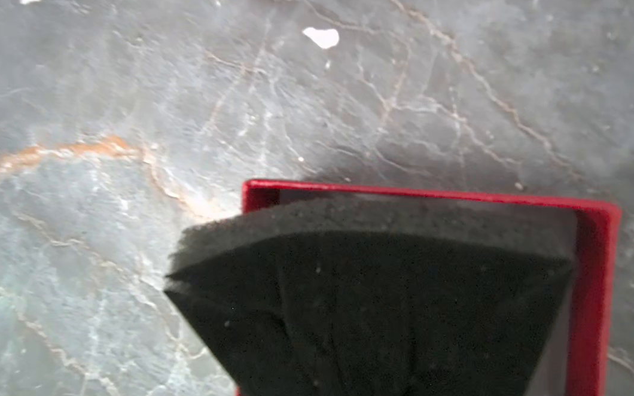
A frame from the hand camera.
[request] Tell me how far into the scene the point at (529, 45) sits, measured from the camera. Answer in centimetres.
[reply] ~10.7 centimetres
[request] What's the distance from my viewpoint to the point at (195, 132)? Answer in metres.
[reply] ~0.140 metres
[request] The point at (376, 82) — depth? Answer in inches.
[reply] ~4.8 inches
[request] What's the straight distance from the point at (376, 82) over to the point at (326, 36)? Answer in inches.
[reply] ~0.8 inches
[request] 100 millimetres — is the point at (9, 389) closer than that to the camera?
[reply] no
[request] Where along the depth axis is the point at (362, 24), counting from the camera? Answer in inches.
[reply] ~4.8 inches
